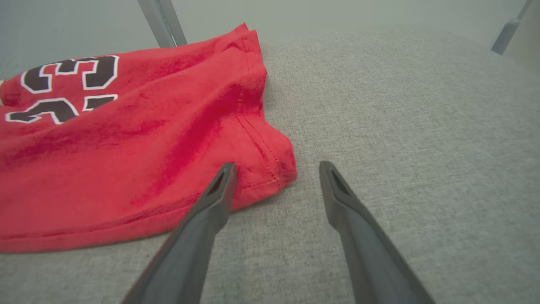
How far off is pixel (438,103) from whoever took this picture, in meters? about 0.154 meters
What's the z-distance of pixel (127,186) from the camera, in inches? about 4.6 inches
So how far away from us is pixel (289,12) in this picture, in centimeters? about 49.3 centimeters
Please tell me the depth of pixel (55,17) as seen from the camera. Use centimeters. about 44.0 centimeters
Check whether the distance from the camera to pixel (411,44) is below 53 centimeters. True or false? true
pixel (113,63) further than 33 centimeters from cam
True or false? false
